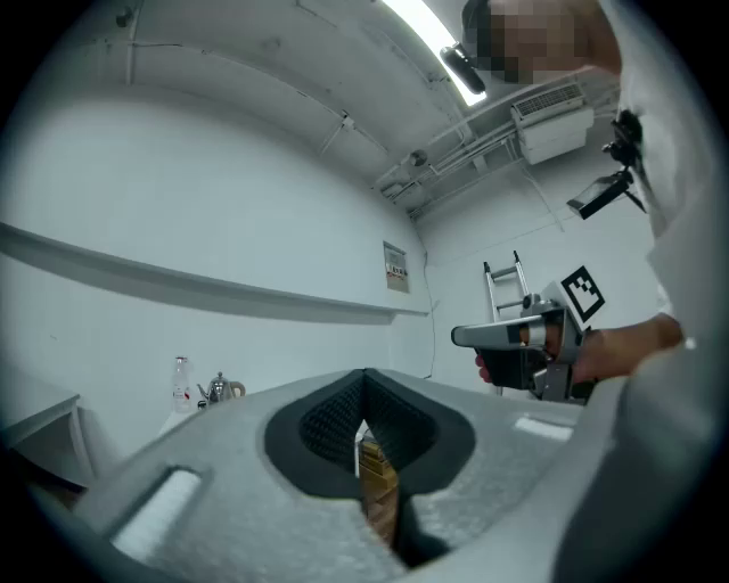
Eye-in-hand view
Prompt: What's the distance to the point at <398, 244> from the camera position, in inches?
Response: 85.4 inches

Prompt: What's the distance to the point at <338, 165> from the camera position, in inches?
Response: 69.8 inches

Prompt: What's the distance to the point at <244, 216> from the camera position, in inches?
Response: 36.6 inches

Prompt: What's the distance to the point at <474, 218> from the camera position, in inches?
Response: 82.2 inches

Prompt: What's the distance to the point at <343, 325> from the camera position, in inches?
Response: 57.6 inches

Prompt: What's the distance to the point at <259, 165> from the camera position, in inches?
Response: 41.7 inches

